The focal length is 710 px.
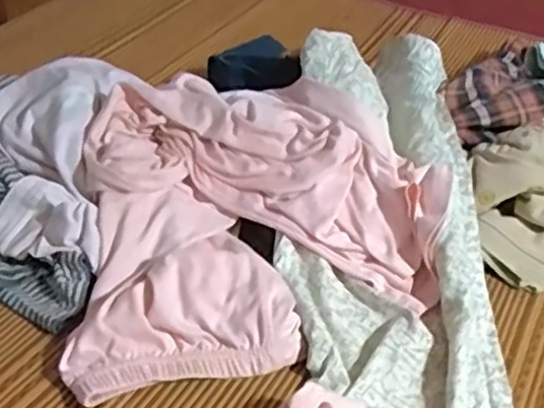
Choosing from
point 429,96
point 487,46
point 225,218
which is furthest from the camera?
point 487,46

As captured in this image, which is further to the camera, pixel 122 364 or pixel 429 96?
pixel 429 96

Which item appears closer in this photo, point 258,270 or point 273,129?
point 258,270

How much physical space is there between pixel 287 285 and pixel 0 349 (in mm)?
245

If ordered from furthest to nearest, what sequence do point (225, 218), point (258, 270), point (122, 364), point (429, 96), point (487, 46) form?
1. point (487, 46)
2. point (429, 96)
3. point (225, 218)
4. point (258, 270)
5. point (122, 364)

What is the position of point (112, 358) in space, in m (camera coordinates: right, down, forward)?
(-0.125, 0.121, 0.547)

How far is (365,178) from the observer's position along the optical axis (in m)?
0.720

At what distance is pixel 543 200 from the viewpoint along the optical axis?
727mm

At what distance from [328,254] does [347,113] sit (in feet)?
0.562

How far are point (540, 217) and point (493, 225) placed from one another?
0.046 meters

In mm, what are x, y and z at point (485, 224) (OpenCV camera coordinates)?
(216, 22, 728)

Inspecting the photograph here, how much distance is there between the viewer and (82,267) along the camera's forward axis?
625mm

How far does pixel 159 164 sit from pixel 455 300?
305 mm

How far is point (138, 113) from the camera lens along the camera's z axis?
0.756 metres

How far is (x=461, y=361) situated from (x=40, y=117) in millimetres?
488

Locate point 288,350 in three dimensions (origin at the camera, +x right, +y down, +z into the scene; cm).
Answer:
(1.4, 12.0, 57.7)

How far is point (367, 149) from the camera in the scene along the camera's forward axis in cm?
73.1

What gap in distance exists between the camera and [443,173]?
0.704 m

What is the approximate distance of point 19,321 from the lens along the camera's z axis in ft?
1.954

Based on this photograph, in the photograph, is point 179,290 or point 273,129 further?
point 273,129

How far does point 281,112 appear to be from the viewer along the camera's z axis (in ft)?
2.481

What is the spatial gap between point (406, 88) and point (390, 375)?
1.293 feet

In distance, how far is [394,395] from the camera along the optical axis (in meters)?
0.560
